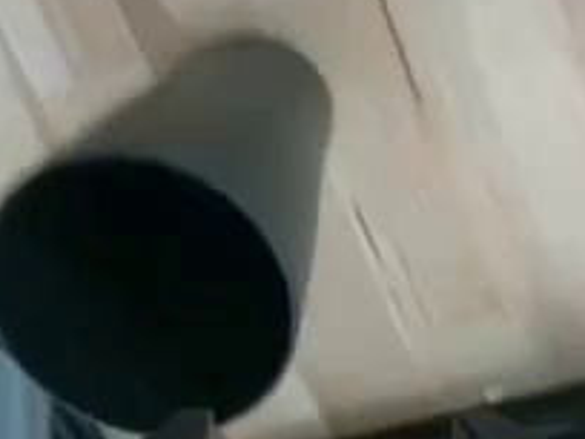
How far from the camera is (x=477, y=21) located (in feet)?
0.987

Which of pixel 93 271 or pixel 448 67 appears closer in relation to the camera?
pixel 93 271

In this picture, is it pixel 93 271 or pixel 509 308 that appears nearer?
pixel 93 271

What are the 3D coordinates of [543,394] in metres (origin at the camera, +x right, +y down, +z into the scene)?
(0.095, 0.067, 0.353)

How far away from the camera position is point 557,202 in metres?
0.321

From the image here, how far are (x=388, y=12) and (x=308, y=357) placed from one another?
0.447 ft

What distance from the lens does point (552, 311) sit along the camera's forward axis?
0.338 m

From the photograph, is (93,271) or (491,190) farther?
(491,190)

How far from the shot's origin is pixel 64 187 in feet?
0.738

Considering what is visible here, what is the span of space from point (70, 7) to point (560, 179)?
0.176 metres

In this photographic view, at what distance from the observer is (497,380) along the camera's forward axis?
35.5cm

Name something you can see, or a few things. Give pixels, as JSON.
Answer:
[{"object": "black cup", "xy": [162, 262]}]

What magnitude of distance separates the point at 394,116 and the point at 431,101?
0.52 inches

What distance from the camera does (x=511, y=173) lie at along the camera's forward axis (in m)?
0.319

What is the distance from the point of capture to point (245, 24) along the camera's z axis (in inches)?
12.36

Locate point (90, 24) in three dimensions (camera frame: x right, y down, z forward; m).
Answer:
(-0.069, -0.066, 0.323)

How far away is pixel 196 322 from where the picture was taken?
256 mm

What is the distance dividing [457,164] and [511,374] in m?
0.087
